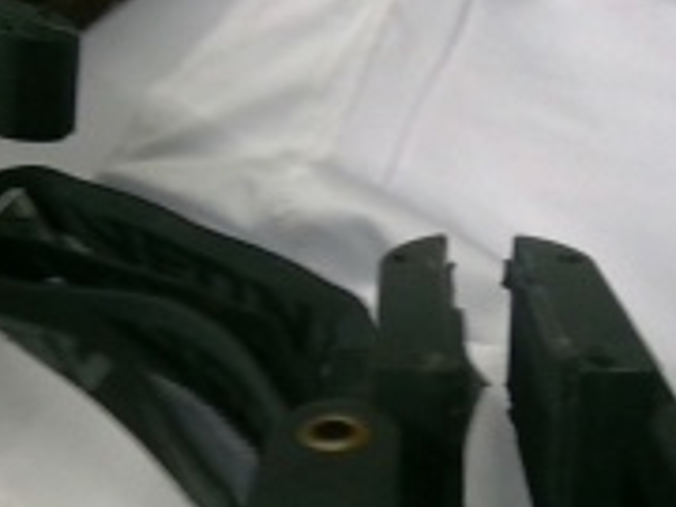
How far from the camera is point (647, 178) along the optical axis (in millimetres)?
189

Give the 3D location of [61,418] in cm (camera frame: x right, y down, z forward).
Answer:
(-6.8, 4.1, 20.9)

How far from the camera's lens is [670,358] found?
0.158m

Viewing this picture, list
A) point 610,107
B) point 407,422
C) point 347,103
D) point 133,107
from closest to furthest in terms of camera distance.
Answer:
point 407,422 < point 610,107 < point 347,103 < point 133,107

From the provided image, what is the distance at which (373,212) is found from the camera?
0.650 ft

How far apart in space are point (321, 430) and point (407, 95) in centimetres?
17.8

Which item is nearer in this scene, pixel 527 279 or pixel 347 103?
pixel 527 279

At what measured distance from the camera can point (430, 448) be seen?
3.01 inches

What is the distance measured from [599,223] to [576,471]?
4.77 inches

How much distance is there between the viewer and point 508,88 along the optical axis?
22.7 centimetres

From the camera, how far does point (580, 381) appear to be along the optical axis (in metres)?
0.073

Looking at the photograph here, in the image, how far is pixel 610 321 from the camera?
0.273 feet

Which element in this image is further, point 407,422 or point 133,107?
point 133,107

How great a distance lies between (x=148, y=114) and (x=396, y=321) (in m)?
0.205

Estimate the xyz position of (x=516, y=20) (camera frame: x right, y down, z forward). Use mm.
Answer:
(55, -71, 245)

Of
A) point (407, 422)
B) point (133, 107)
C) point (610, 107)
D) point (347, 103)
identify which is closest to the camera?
point (407, 422)

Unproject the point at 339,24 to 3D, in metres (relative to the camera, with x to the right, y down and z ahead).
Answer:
(0.001, -0.071, 0.255)

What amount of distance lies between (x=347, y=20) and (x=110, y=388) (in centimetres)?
14.8

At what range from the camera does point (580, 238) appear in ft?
0.607

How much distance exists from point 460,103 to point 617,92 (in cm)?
4.4

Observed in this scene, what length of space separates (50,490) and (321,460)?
149 mm

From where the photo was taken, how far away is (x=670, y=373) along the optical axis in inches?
6.12

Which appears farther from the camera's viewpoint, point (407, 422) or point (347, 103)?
point (347, 103)
